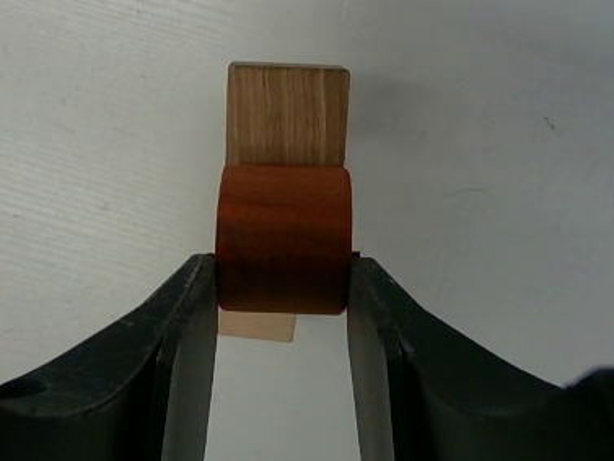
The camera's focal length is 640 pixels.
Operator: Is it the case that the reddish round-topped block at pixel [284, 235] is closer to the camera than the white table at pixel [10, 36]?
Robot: yep
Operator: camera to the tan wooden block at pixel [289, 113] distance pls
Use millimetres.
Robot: 157 mm
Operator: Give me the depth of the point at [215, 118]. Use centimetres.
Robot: 25.6 cm
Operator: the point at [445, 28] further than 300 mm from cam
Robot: nope
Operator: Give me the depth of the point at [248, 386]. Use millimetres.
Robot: 297 mm
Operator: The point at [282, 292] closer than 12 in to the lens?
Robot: yep
